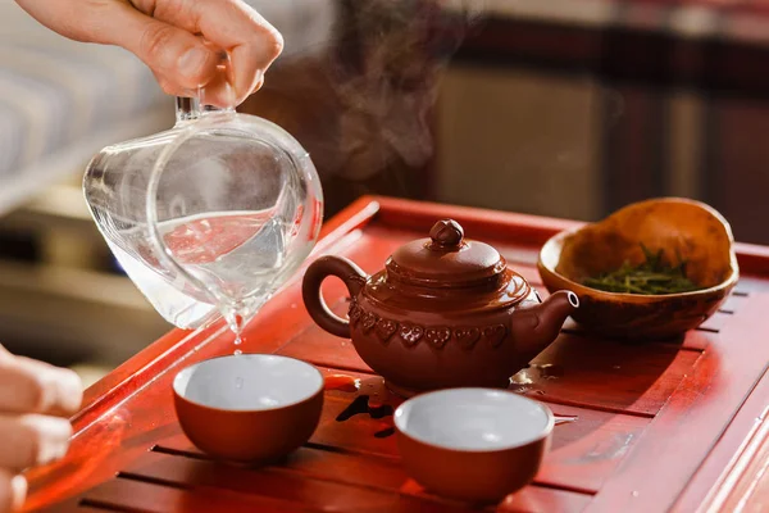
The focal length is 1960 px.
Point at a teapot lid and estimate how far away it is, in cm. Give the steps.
Location: (446, 260)
Endpoints: (387, 260), (504, 259)
Span in pixels = √((504 − 387)² + (260 − 259)²) = 117 px
True span ≈ 5.2 cm
Depth = focal length × true span ÷ span in pixels = 1960 × 5.2 ÷ 117 = 87.1 cm
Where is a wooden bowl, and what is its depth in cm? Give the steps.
Location: (627, 246)
Endpoints: (542, 280), (735, 254)
Span in pixels = √((735 − 542)² + (280 − 254)²) = 195 px
True span ≈ 10.1 cm
Depth = focal length × true span ÷ span in pixels = 1960 × 10.1 ÷ 195 = 101.5 cm
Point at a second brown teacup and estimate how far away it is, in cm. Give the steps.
Location: (473, 441)
Endpoints: (397, 440), (549, 443)
Span in pixels = √((549 − 397)² + (443 − 440)²) = 152 px
True span ≈ 6.2 cm
Depth = focal length × true span ÷ span in pixels = 1960 × 6.2 ÷ 152 = 79.9 cm
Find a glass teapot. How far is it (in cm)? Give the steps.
Location: (206, 210)
Endpoints: (89, 205), (322, 216)
Span in pixels = √((322 − 89)² + (216 − 205)²) = 233 px
True span ≈ 10.9 cm
Depth = focal length × true span ÷ span in pixels = 1960 × 10.9 ÷ 233 = 91.7 cm
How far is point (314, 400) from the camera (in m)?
0.822
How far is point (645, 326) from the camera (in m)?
0.950
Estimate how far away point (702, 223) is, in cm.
102.9
